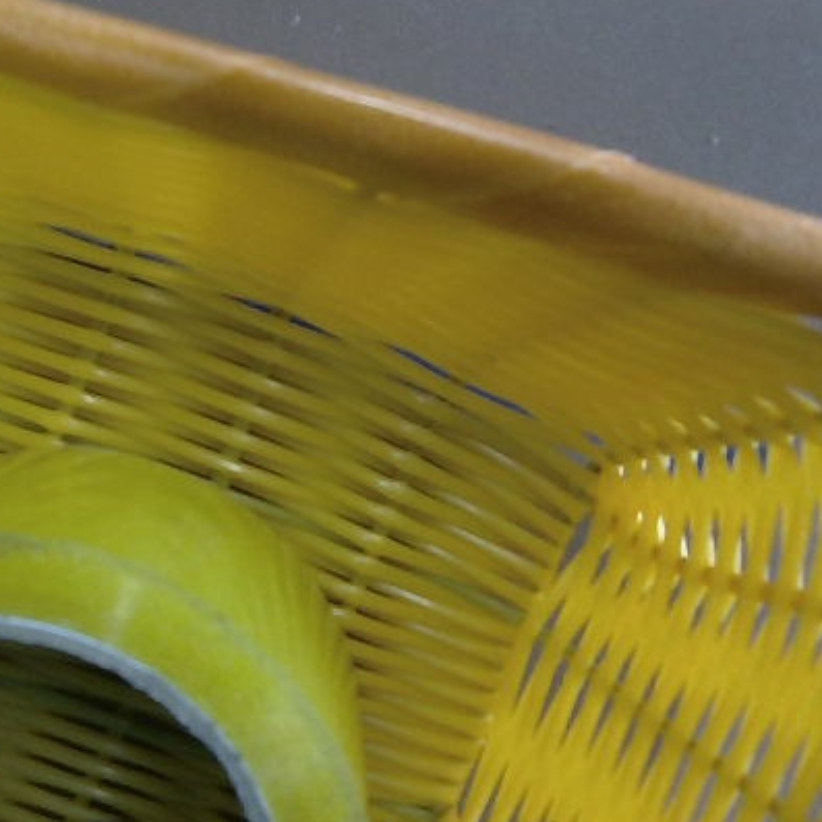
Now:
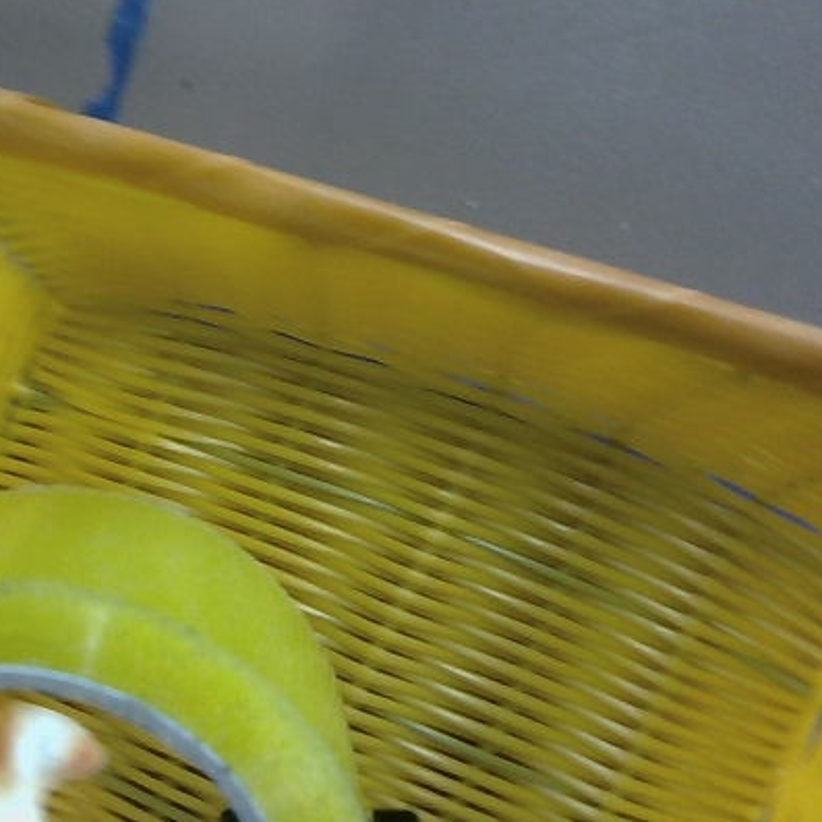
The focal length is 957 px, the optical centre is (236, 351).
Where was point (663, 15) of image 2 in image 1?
out of view
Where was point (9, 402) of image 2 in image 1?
out of view
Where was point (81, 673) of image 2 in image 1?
moved
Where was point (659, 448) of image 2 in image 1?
[331, 317]
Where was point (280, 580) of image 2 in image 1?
out of view
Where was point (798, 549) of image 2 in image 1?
[507, 441]
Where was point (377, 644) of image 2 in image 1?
out of view
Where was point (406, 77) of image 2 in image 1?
out of view
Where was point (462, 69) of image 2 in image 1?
out of view
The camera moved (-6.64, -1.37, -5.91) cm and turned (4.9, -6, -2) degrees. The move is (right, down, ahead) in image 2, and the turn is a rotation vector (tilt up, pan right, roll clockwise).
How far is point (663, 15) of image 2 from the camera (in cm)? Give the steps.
Same point in image 1: out of view, so can't triangulate
Depth: about 24.4 cm
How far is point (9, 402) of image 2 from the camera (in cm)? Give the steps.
Same point in image 1: out of view, so can't triangulate
Depth: about 26.1 cm
